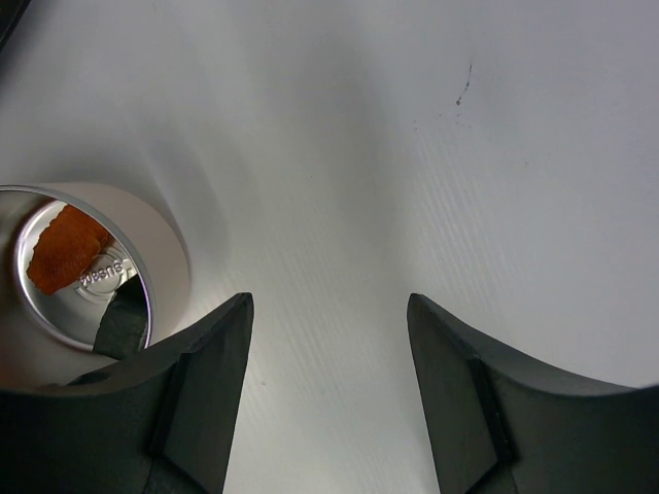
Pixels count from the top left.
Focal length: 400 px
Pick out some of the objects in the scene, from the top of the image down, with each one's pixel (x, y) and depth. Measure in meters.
1. orange-brown chunk: [71, 242], 0.230 m
2. black object: [122, 332], 0.211 m
3. white metal cup: [34, 351], 0.236 m

